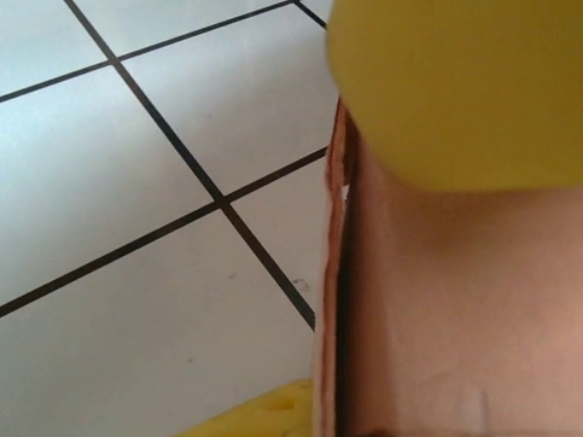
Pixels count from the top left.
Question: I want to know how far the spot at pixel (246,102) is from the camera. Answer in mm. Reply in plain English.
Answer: From where the picture was taken, the spot at pixel (246,102) is about 208 mm away.

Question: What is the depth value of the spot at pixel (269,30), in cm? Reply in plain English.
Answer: The camera is separated from the spot at pixel (269,30) by 24.1 cm.

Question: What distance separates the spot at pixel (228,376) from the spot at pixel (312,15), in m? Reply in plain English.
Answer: A string stretched from the spot at pixel (228,376) to the spot at pixel (312,15) would measure 0.191 m.

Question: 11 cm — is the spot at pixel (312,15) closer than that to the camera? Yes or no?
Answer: No.

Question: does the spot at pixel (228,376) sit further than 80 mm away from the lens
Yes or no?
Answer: Yes.

